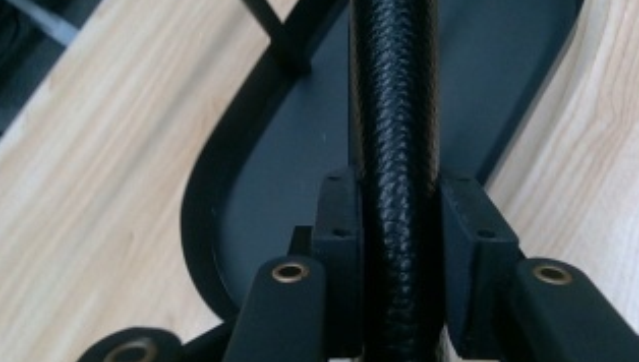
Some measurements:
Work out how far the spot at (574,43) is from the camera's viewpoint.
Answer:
around 237 mm
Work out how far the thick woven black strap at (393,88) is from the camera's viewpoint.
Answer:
around 99 mm
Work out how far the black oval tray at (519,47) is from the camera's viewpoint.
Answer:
around 246 mm
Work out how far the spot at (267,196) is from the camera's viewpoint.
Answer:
around 275 mm
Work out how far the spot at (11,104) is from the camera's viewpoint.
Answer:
around 1427 mm
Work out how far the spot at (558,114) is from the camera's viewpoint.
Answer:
around 228 mm
